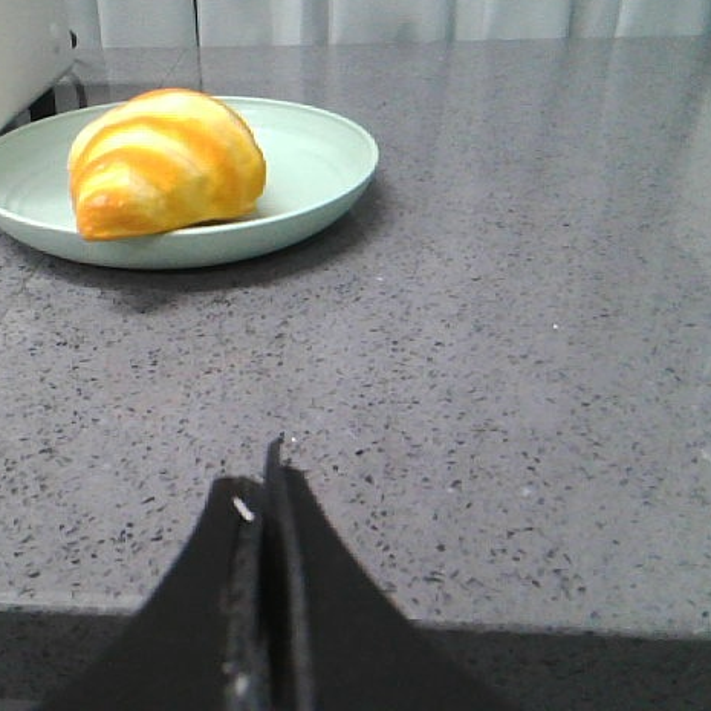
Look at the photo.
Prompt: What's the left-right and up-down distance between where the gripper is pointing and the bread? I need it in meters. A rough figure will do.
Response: Left: 0.03 m, then up: 0.03 m.

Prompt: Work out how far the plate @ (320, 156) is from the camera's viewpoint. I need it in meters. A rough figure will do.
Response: Roughly 0.40 m.

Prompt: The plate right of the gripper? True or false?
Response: True.

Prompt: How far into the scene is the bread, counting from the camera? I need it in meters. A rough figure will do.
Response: Roughly 0.28 m.

